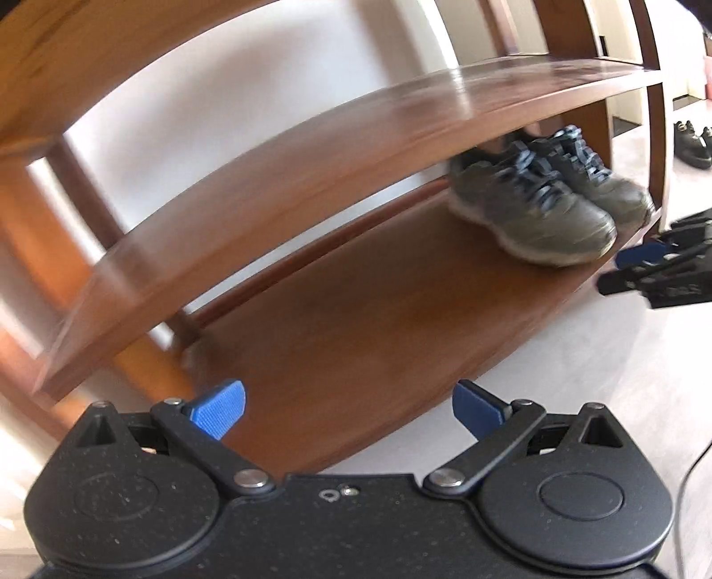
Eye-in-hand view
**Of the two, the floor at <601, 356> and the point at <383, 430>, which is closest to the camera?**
The point at <383, 430>.

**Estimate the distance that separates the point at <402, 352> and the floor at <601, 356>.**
23.4 cm.

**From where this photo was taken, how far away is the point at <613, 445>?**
6.6 cm.

